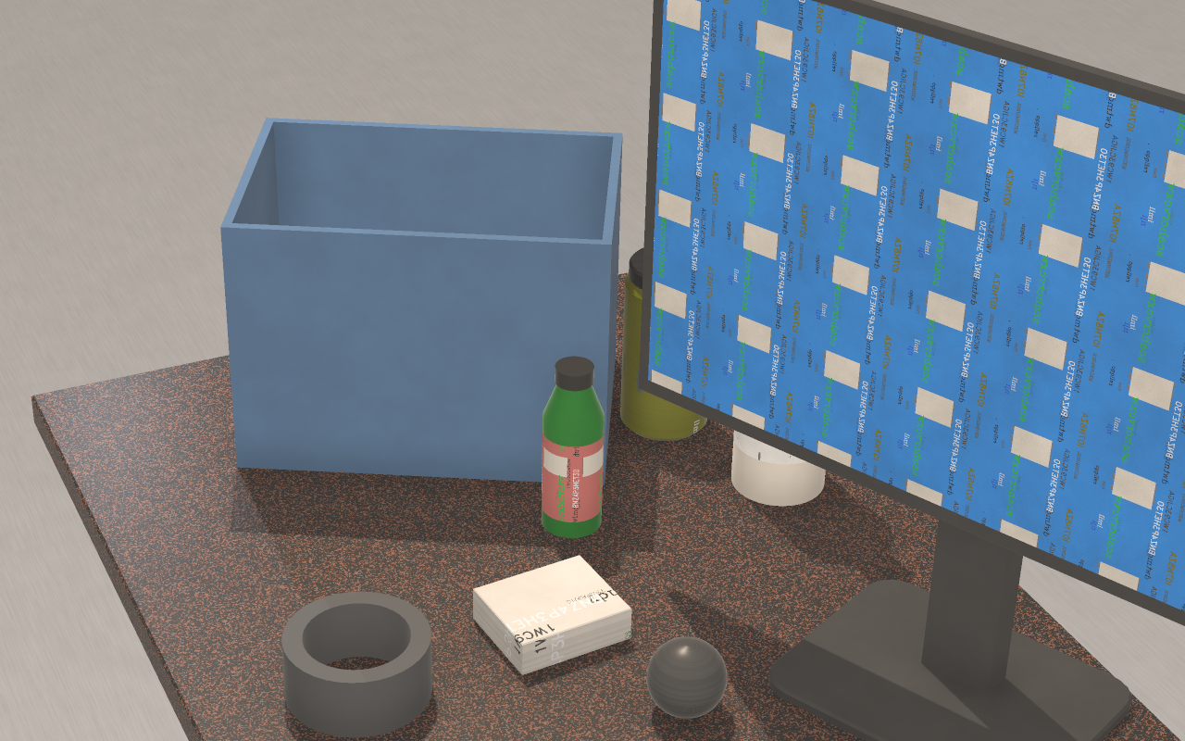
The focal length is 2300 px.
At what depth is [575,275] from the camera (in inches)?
69.58

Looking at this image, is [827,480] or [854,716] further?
[827,480]

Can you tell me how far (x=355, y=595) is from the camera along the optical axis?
1.650 meters

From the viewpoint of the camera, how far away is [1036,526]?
5.015 ft

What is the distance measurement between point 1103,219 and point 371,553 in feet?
2.144

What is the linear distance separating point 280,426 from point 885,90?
0.625 meters

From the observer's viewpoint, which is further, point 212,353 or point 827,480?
point 212,353

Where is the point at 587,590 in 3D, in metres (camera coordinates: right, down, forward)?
(-0.004, 0.162, 1.694)

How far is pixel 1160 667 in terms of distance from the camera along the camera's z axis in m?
2.903

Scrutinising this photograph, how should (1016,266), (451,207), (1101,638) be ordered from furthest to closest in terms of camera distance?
(1101,638) > (451,207) > (1016,266)

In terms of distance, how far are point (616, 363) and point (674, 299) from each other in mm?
376

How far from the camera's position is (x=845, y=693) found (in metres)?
1.628

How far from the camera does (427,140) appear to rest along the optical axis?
6.325ft

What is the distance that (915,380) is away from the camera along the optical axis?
1546 millimetres

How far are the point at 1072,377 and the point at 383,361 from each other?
1.930 ft

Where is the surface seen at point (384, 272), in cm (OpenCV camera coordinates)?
(-16.0, -7.5, 177.5)

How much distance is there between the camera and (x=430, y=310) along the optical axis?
179.0 centimetres
